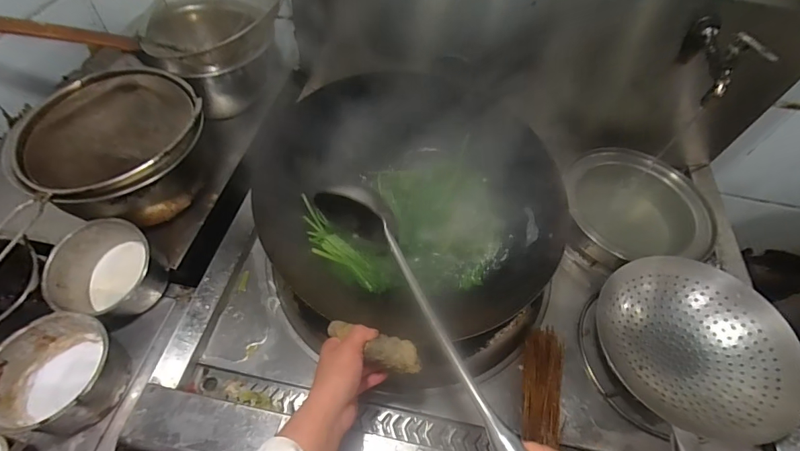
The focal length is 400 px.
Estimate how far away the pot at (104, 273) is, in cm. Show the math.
Opposite edges: (42, 272), (168, 272)
Physical size ≈ 20.3 cm
Size in the image = 168 - 42 = 126 px
Depth = focal length × physical size / size in the image = 400 × 20.3 / 126 = 64.4 cm
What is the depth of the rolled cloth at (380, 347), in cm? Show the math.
Opposite edges: (328, 335), (420, 361)
Physical size ≈ 11.5 cm
Size in the image = √((420 - 328)² + (361 - 335)²) = 96 px
Depth = focal length × physical size / size in the image = 400 × 11.5 / 96 = 47.9 cm
